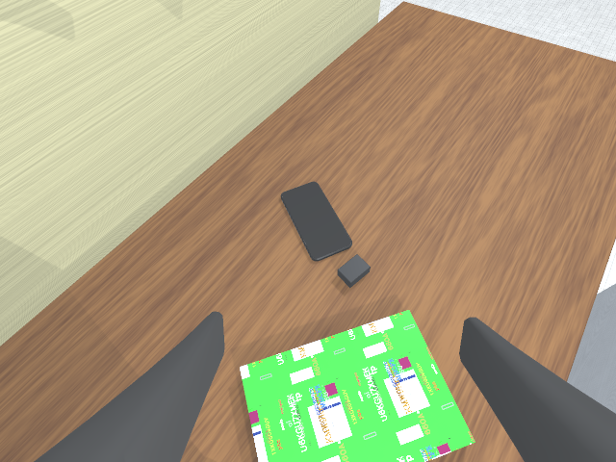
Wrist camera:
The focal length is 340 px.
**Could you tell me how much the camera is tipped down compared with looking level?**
58°

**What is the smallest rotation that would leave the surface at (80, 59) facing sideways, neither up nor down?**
0°

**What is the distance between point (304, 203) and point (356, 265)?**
6 inches

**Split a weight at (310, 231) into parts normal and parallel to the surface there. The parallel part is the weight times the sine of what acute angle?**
0°

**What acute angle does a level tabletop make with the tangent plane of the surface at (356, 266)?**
0°

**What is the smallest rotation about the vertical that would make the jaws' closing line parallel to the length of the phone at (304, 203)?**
65°

